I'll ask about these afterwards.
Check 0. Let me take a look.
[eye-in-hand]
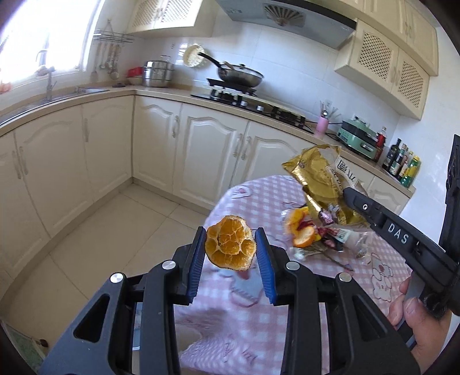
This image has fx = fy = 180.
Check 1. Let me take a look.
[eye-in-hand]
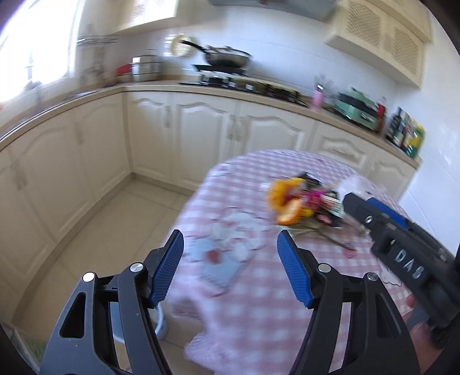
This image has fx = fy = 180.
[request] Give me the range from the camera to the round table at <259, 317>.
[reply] roughly 14.1 cm
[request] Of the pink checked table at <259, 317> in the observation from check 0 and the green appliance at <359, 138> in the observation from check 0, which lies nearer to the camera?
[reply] the pink checked table
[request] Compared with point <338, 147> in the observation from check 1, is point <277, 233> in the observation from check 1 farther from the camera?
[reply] nope
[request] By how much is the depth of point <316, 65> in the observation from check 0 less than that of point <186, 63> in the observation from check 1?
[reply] 19.8 cm
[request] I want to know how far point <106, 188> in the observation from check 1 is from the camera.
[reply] roughly 107.5 cm
